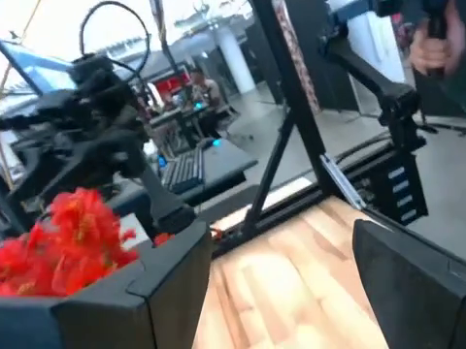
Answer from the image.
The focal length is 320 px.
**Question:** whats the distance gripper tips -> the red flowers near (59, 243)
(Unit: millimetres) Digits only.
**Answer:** 213

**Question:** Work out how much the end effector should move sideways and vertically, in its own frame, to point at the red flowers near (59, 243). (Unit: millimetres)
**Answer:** 163 left / 77 down

